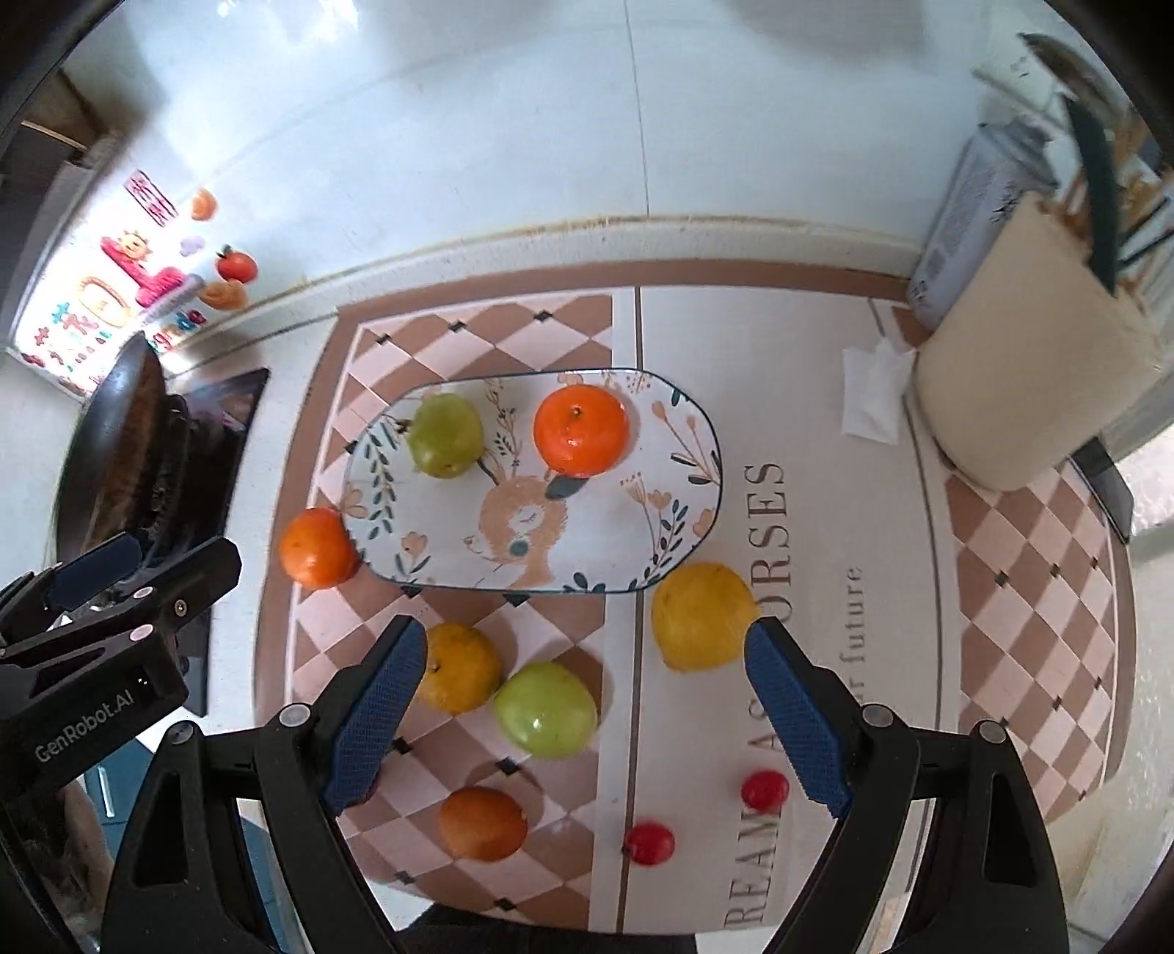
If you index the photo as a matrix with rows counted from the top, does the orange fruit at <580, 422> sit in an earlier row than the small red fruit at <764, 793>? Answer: yes
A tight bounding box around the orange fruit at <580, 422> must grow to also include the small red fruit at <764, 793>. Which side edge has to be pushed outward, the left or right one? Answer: right
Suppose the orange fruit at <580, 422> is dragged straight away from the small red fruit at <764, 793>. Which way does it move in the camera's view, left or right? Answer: left
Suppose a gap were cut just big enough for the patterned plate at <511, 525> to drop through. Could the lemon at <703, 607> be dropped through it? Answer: yes
